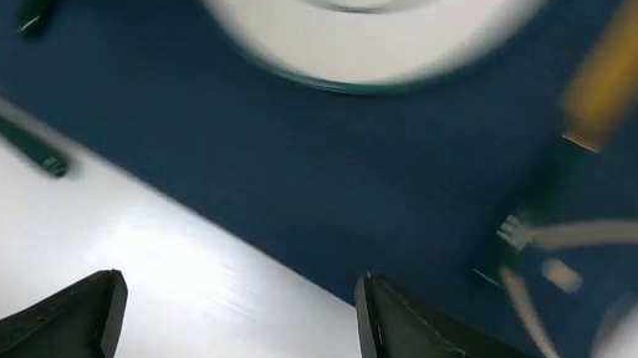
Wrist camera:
How far do the arm's fingertips sit from the navy cloth near (347, 187), in mm?
Answer: Something like 129 mm.
